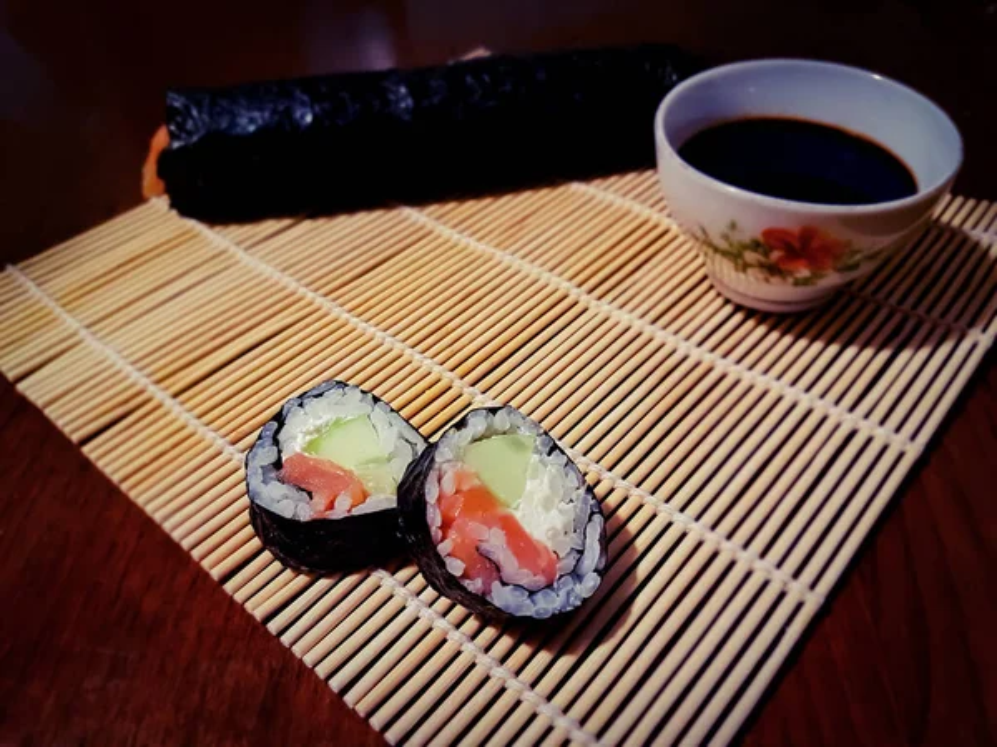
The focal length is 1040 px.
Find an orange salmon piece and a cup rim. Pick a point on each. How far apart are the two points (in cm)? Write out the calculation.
Orange salmon piece: pixel (489, 518), depth ≈ 23.6 cm
Cup rim: pixel (801, 203), depth ≈ 26.9 cm
Offset in the image plane ≈ 11.2 cm
Depth offset = 26.9 - 23.6 = 3.3 cm
Distance = √(offset in the image plane² + depth offset²) = √(11.2² + 3.3²) = 11.7 cm
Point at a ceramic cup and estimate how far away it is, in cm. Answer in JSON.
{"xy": [795, 229], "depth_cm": 27.5}
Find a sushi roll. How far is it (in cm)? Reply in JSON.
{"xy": [407, 130], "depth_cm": 35.1}
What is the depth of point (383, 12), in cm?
45.6
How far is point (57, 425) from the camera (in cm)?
29.4
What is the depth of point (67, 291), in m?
0.334
